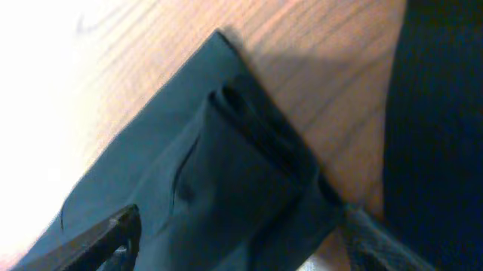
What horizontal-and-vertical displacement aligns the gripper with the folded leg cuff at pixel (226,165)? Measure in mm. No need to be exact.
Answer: left by 7, then up by 4
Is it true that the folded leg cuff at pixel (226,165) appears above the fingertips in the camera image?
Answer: yes
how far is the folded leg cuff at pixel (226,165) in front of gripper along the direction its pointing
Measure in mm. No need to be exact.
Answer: 37
